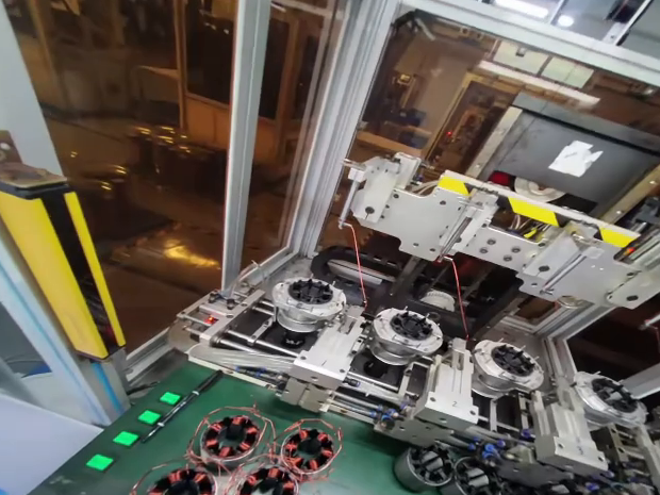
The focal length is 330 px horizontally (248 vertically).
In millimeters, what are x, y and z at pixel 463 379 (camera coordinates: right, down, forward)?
(162, 211, 361)

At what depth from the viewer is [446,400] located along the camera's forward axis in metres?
0.326

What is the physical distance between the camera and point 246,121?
601mm

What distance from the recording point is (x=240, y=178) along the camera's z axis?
0.675 metres

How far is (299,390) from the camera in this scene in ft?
1.265

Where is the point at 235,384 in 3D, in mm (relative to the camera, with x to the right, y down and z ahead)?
(-146, 279, 491)

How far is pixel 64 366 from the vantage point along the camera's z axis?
0.425m

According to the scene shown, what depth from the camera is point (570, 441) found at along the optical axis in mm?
302

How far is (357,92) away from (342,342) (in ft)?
2.553

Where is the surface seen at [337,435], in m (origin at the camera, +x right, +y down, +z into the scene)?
(0.008, 0.314, 0.376)

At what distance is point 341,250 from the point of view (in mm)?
972

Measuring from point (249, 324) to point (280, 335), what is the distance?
9.4 cm

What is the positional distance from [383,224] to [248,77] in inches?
13.17

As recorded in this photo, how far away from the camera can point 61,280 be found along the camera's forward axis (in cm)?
30.1

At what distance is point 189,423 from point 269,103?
10.776 feet

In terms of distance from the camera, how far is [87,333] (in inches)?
13.94
